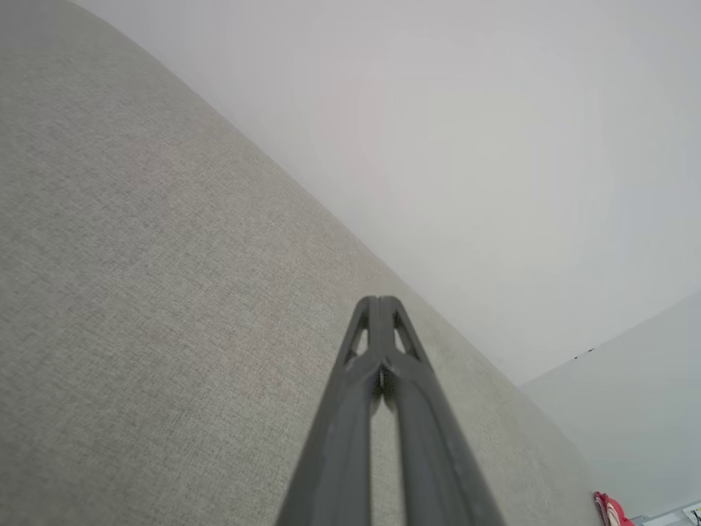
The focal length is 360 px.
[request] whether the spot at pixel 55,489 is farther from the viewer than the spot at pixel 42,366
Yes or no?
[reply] No.
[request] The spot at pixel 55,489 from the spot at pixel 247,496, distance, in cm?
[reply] 8.1 cm.
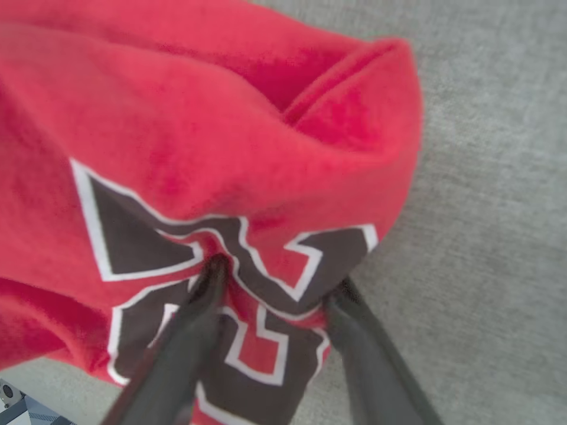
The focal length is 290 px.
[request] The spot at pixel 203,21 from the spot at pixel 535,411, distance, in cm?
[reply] 15.8 cm.
